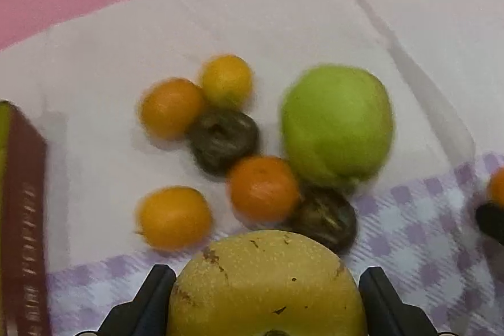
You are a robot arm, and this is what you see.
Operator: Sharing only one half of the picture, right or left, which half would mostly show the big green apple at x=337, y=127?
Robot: right
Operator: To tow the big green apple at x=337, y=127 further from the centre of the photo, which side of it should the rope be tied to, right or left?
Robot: right
